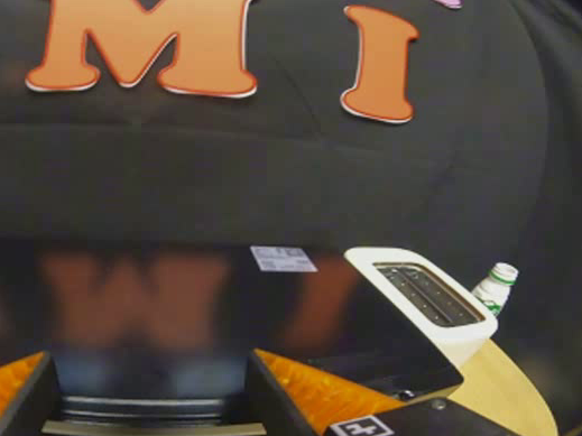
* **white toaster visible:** yes
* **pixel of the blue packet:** not in this picture
